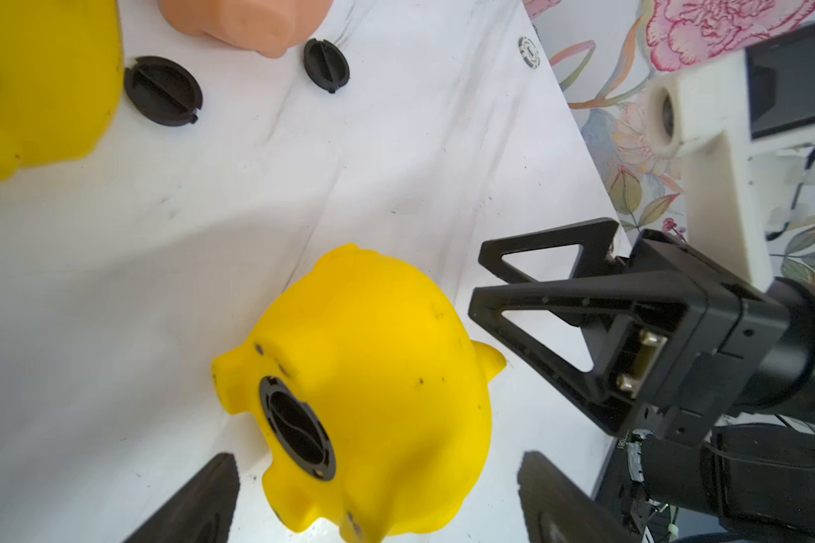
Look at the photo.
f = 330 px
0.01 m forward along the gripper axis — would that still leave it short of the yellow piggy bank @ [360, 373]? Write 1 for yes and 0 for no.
1
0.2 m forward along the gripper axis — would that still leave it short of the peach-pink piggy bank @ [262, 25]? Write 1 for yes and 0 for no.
0
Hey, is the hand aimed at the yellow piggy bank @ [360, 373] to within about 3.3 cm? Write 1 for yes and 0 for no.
1
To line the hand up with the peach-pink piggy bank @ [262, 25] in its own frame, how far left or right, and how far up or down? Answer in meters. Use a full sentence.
To center the peach-pink piggy bank @ [262, 25] on the tool axis, the gripper moves 0.058 m left and 0.122 m up.
